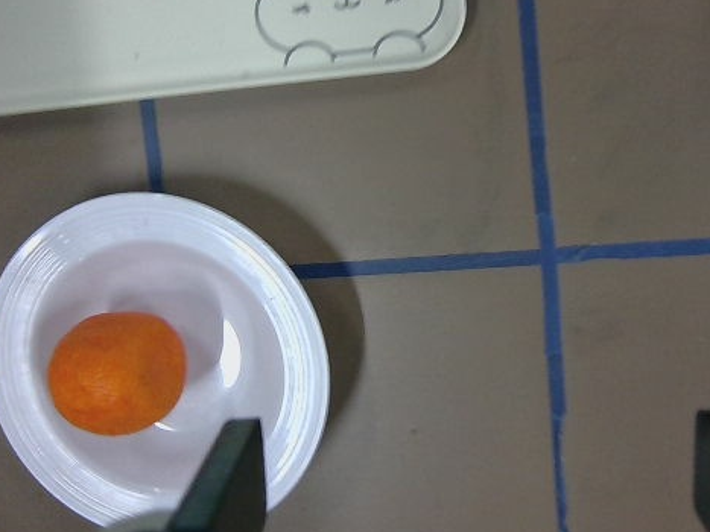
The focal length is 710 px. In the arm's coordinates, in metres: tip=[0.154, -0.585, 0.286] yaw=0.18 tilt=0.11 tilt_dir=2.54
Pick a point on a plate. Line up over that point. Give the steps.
Plate: pixel (164, 256)
Where the gripper would land: (479, 252)
Gap right in the image ≈ -0.197 m
Gap up in the image ≈ 0.002 m
Image right, in the arm's axes = (cos(yaw), sin(yaw)) = (cos(0.18), sin(0.18)) = (0.984, 0.179)
Image up, in the arm's axes = (-sin(yaw), cos(yaw)) = (-0.179, 0.984)
Move = gap right × image right + gap up × image up = -0.197 × (0.984, 0.179) + 0.002 × (-0.179, 0.984) = (-0.194, -0.033) m
New position = tip + move = (0.154, -0.585) + (-0.194, -0.033) = (-0.040, -0.618) m
Length of the move = √((-0.194)² + (-0.033)²) = 0.197 m
Lined up before the move (within 0.02 m)? 0.197 ≥ 0.02, so no
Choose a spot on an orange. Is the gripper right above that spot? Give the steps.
Orange: pixel (117, 370)
Where the gripper would land: (479, 252)
Gap right in the image ≈ -0.208 m
Gap up in the image ≈ -0.057 m
Image right, in the arm's axes = (cos(yaw), sin(yaw)) = (cos(0.18), sin(0.18)) = (0.984, 0.179)
Image up, in the arm's axes = (-sin(yaw), cos(yaw)) = (-0.179, 0.984)
Move = gap right × image right + gap up × image up = -0.208 × (0.984, 0.179) + (-0.057) × (-0.179, 0.984) = (-0.194, -0.093) m
New position = tip + move = (0.154, -0.585) + (-0.194, -0.093) = (-0.040, -0.678) m
Length of the move = √((-0.194)² + (-0.093)²) = 0.215 m
Lined up (within 0.02 m)? 0.215 ≥ 0.02, so no
